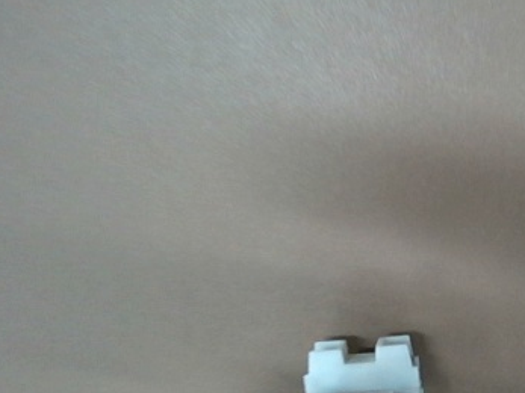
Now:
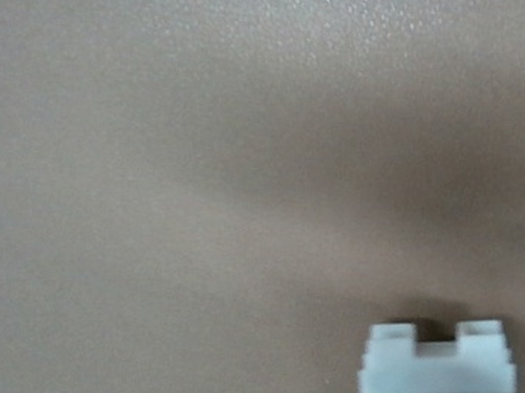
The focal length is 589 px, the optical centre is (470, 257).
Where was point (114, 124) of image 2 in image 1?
[89, 215]
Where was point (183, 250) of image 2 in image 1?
[143, 302]
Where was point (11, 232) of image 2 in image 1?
[17, 297]
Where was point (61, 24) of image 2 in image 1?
[50, 150]
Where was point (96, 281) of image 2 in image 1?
[80, 330]
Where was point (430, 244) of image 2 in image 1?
[325, 287]
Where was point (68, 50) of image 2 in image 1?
[56, 166]
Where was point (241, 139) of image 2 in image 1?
[180, 220]
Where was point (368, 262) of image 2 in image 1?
[280, 303]
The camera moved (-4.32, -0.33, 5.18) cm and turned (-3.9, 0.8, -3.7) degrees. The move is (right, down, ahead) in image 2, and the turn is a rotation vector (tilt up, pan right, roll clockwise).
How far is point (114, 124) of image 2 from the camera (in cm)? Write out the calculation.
In image 1: (89, 215)
Lens distortion: small
With the camera's turn undone = (89, 215) rotated by (3.9, -0.8, 3.7) degrees = (79, 149)
Parallax in x = 79 − 114 = -35 px
Pixels from centre = 79 − 470 = -391 px
Depth = (focal length × move right − pixels from centre × move ahead) / parallax = (589 × (-4.32) − (-391) × 5.18) / (-35) = (-2544.48 − (-2025.38)) / (-35) = -519.1 / (-35) = 14.8 cm
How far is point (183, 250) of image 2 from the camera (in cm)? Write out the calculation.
In image 1: (143, 302)
Lens distortion: small
With the camera's turn undone = (143, 302) rotated by (3.9, -0.8, 3.7) degrees = (132, 240)
Parallax in x = 132 − 183 = -51 px
Pixels from centre = 132 − 470 = -338 px
Depth = (focal length × move right − pixels from centre × move ahead) / parallax = (589 × (-4.32) − (-338) × 5.18) / (-51) = (-2544.48 − (-1750.84)) / (-51) = -793.64 / (-51) = 15.6 cm
